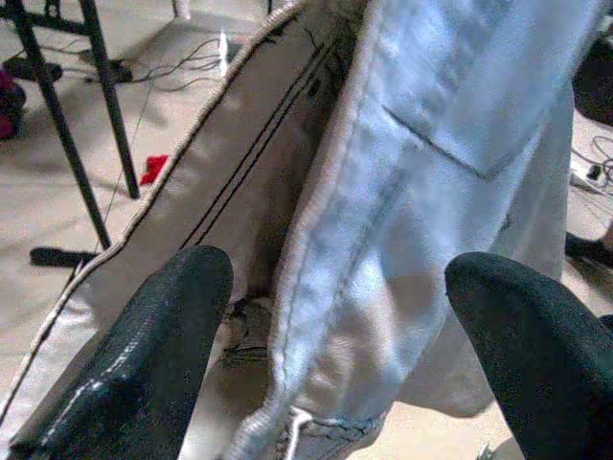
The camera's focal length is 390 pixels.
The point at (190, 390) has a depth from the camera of 78 millimeters.
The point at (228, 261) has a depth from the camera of 105 millimeters.
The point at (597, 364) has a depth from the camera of 58 millimeters.
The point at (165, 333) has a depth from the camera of 65 millimeters.
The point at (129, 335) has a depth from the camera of 60 millimeters.
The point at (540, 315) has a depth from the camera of 69 millimeters.
